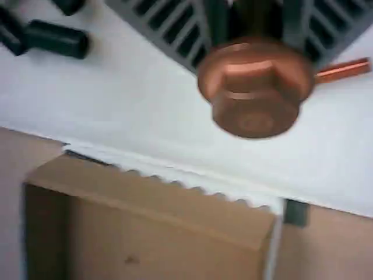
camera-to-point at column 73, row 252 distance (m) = 0.275
